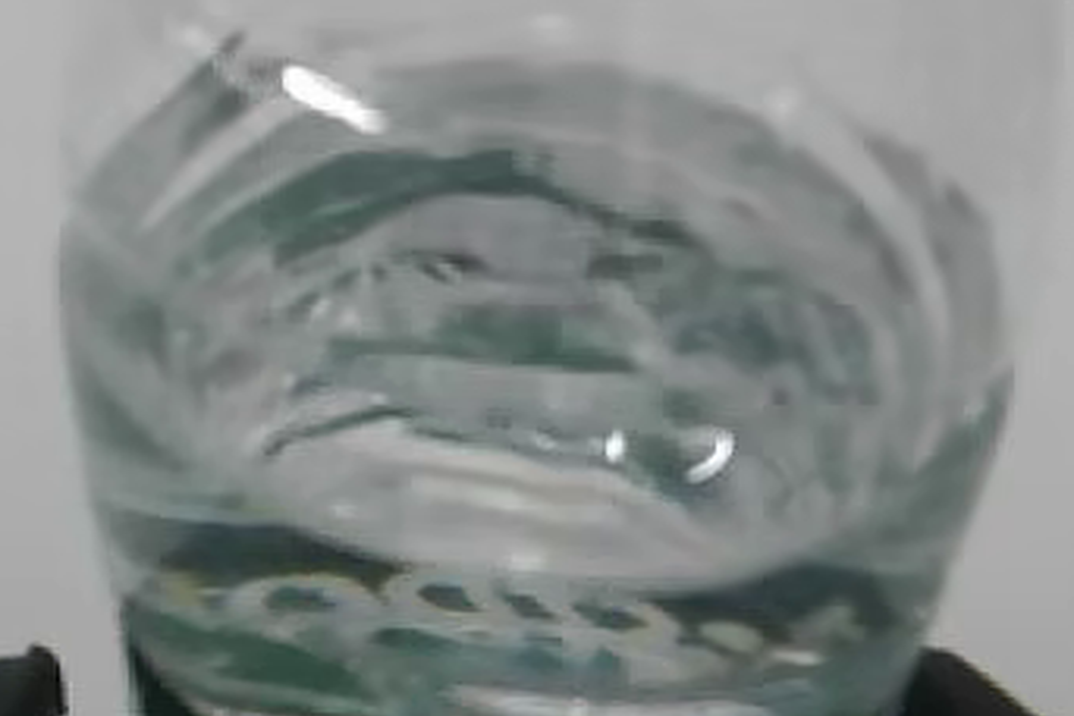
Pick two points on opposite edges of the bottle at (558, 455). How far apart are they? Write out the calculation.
True span ≈ 13.7 cm
Opposite edges: (86, 455), (990, 455)
Span in pixels = 990 - 86 = 904 px
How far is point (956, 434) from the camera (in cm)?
24.2
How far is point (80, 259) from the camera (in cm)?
26.4
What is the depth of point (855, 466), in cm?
23.7
